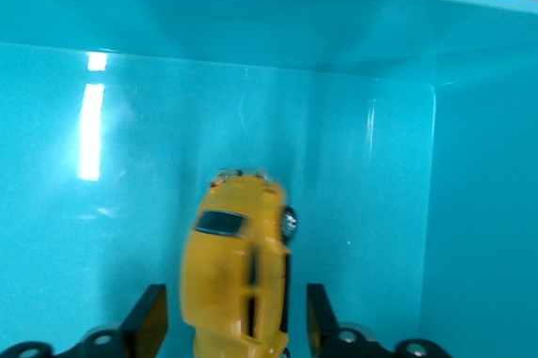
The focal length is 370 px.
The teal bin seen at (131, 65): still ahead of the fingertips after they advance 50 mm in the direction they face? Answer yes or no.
no
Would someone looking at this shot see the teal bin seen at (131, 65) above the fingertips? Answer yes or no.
yes
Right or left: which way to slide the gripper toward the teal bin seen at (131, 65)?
left
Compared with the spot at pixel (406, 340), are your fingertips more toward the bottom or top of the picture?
top
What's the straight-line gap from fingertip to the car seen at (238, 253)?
3.9 cm
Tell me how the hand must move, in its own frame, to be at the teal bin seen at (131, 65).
left 5.1 cm; up 10.8 cm; forward 2.1 cm
